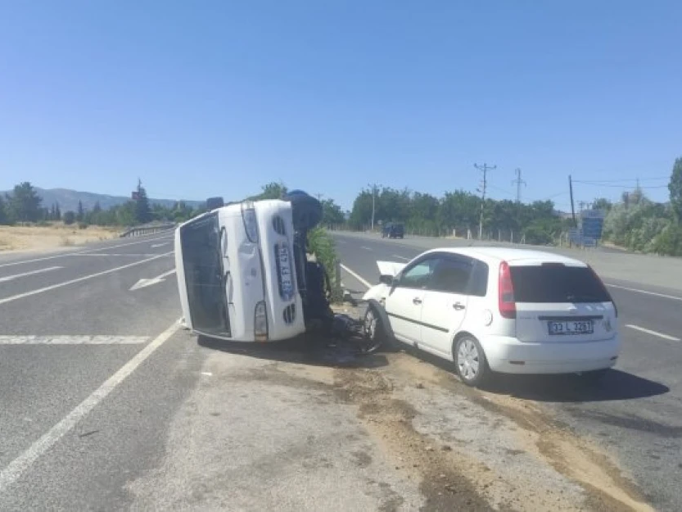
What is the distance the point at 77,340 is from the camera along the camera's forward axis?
9.71 meters

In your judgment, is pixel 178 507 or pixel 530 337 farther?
pixel 530 337

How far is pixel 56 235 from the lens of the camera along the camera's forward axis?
230 ft

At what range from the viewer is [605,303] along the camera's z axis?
7.46m

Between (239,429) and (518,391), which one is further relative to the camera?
(518,391)

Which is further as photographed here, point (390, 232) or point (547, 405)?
point (390, 232)

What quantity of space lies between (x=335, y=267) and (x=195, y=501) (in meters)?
11.4

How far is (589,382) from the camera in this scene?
7.80 meters

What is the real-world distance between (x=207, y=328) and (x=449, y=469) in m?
4.91

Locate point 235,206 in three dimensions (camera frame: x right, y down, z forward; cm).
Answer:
(-130, -61, 860)

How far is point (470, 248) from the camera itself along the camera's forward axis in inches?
333

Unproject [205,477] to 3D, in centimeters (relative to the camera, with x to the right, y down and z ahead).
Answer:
(-91, 150, 471)

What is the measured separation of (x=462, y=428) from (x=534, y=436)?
59 centimetres

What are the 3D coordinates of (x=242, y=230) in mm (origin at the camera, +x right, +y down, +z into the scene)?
(-1192, -308, 8446)

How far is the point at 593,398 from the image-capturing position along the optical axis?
23.5 ft

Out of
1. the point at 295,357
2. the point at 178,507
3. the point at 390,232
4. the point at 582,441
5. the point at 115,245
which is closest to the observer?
the point at 178,507

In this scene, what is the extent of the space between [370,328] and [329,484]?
511 centimetres

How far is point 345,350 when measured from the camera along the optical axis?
9.57 m

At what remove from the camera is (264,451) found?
5.25 m

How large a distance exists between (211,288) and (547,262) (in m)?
4.13

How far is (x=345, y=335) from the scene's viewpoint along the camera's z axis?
393 inches

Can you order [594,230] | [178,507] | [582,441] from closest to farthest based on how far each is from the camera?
[178,507], [582,441], [594,230]

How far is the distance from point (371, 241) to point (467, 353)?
5254cm
